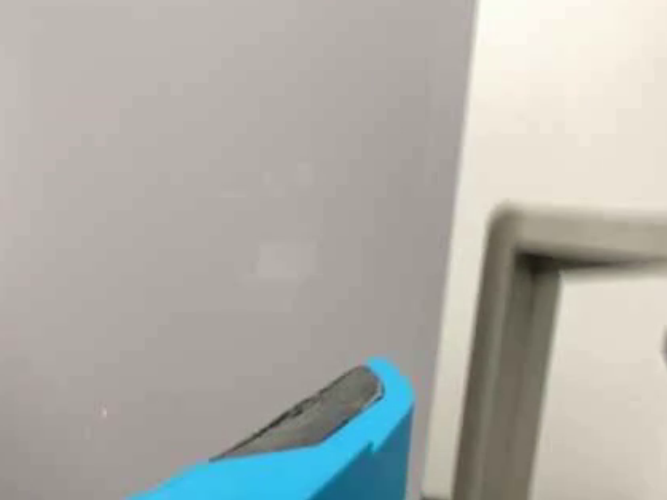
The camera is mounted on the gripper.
Depth estimate for pixel column 378, row 11, please. Give it in cm. No need to be exact. Number only. -> 34
How far away does pixel column 511, row 496 sit from the point where this was shot, in cm? No need to be exact. Number only. -> 36
How far from the camera would you say pixel column 621, row 29 is, in cm? No need to be exact. Number only. -> 86
Quick sanity check: pixel column 81, row 355 more than 60 centimeters out from the camera? Answer yes or no. -> No
